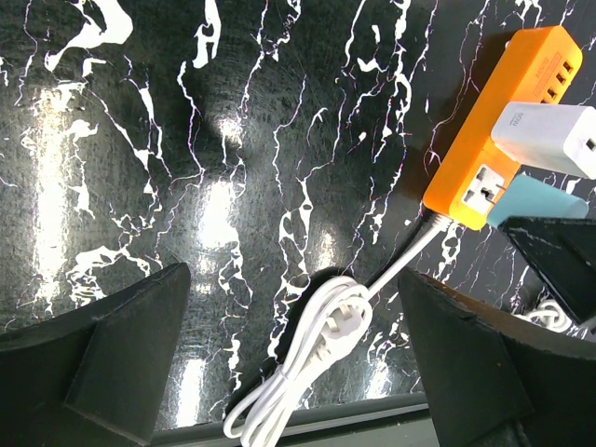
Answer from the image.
Q: If every pixel's y were replaced by height minus y, which side would the white charger land on, right or left?
A: right
Q: Pulling the orange power strip toward the side edge of the photo it's farthest from: right or left?
A: left
